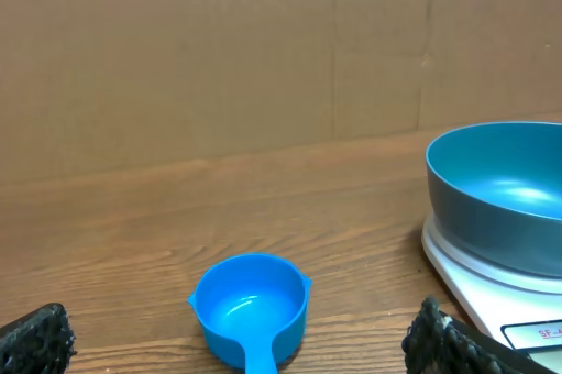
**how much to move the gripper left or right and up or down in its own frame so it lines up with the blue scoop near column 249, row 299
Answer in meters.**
Shift 0.002m to the right and 0.146m down.

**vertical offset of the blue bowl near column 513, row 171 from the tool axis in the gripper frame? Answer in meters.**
Move 0.057m down.

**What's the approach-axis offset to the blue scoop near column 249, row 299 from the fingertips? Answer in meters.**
0.171m or so.

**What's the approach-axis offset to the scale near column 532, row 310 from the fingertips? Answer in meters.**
0.123m or so.

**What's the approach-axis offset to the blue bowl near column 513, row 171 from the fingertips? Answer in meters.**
0.254m or so.

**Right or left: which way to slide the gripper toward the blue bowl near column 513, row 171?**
That's right.

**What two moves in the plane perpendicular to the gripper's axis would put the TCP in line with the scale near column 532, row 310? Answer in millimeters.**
You'd move 207mm to the right and 113mm down.

